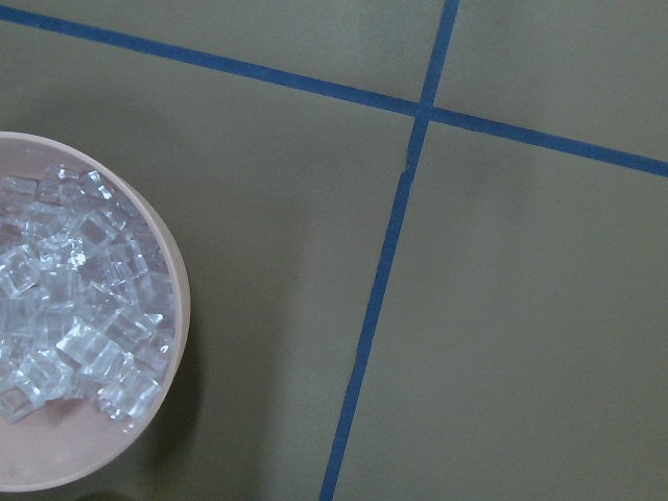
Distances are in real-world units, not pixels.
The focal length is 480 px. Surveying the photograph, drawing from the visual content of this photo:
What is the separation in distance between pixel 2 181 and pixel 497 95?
338 millimetres

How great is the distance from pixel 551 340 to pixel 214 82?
30.9cm

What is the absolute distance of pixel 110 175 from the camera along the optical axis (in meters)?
0.26

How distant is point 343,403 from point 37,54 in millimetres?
344

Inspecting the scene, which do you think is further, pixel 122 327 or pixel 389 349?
pixel 389 349

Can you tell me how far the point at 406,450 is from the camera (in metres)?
0.36

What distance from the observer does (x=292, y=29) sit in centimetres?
34.7

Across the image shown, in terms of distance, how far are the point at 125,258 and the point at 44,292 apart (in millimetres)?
58

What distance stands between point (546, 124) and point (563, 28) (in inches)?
2.68

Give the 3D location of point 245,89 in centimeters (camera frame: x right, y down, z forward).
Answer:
(-6.5, -11.6, 35.0)

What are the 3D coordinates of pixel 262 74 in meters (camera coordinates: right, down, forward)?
(-0.053, -0.126, 0.349)

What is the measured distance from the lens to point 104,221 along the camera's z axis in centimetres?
30.4

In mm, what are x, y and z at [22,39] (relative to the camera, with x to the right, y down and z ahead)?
(-231, -155, 354)

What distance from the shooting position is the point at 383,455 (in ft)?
1.18

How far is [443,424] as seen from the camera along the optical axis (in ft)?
1.18

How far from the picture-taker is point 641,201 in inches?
13.58

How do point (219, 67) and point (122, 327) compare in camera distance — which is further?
point (219, 67)

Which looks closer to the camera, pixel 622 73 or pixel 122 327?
pixel 122 327

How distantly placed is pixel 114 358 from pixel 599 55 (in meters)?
0.39

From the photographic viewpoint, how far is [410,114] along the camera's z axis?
1.139 feet

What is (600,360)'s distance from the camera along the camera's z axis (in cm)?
35.2
